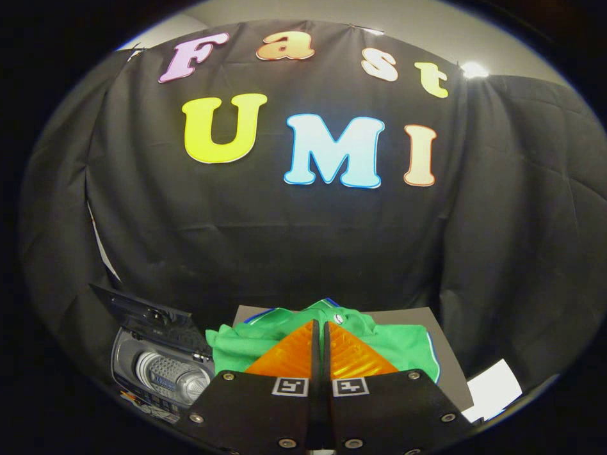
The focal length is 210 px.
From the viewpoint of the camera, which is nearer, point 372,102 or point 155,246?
point 372,102

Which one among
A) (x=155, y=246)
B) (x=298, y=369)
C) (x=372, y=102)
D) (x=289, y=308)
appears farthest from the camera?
(x=289, y=308)

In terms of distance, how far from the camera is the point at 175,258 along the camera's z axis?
0.759 meters

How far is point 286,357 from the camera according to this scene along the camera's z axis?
3.49 inches

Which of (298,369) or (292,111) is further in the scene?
(292,111)

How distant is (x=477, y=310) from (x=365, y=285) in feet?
1.829

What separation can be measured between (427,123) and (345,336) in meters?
0.928

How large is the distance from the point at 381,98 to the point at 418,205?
532 millimetres

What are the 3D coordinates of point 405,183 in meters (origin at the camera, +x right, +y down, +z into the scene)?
(0.397, -0.205, 0.739)

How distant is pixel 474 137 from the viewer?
2.021 feet

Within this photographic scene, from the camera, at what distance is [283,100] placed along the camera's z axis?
0.619 metres

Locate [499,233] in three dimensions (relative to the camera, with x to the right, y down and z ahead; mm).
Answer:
(749, 17, 541)

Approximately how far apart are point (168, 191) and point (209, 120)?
1.096ft

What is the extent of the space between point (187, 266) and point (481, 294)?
4.108 ft

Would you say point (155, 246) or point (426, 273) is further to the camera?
point (426, 273)

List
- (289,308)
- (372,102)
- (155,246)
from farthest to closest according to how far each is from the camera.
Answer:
1. (289,308)
2. (155,246)
3. (372,102)

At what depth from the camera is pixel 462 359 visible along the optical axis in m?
0.580

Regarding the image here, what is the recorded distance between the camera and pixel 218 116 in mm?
612

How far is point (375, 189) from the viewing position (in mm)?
744

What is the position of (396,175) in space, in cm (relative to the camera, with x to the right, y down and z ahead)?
(35.2, -23.7, 72.7)

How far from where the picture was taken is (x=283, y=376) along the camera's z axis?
0.071 meters

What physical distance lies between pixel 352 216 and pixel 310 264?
27.8 cm

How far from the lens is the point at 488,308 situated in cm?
54.2
